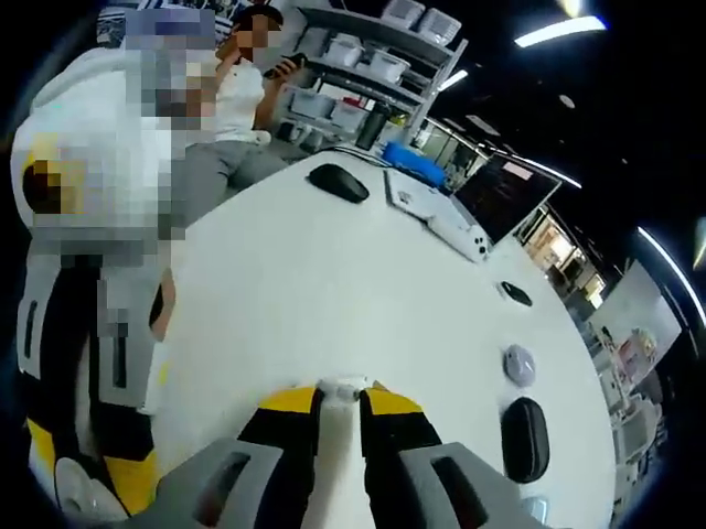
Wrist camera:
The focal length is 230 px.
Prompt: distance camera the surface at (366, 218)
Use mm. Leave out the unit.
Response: 323

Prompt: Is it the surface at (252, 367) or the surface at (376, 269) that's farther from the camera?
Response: surface at (376, 269)

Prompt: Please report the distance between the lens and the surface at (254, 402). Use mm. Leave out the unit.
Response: 105

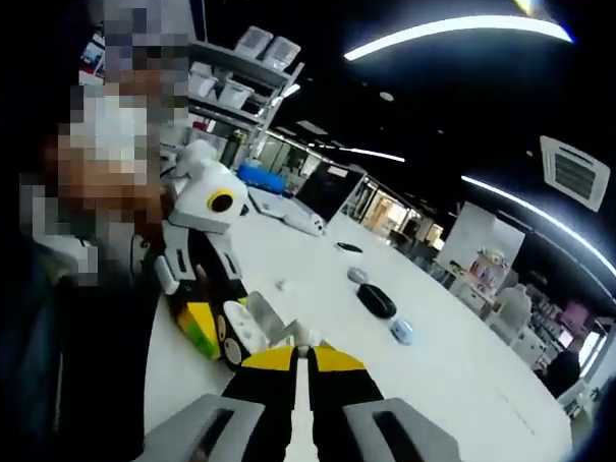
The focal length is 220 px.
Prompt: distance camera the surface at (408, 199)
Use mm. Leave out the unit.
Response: 5455

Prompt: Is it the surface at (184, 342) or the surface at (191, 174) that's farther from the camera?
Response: surface at (191, 174)

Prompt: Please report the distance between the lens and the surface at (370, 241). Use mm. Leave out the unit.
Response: 1087

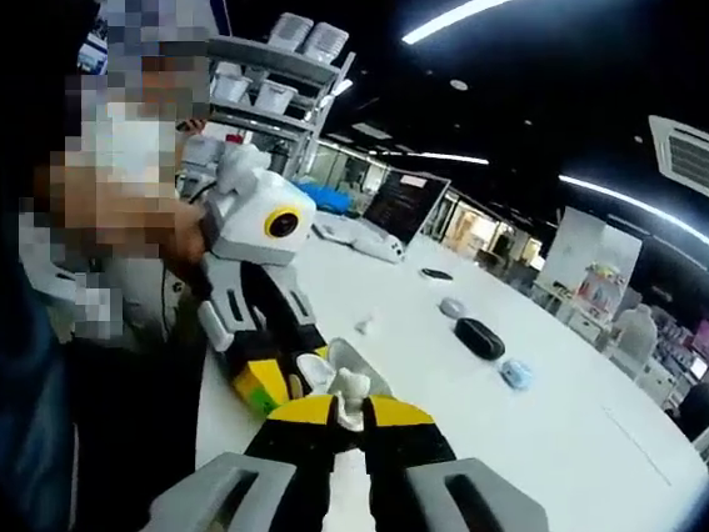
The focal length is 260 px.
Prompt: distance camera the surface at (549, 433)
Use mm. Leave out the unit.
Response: 192

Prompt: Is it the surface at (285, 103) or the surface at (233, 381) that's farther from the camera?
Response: surface at (285, 103)

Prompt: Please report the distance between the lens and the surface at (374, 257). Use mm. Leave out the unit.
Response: 636

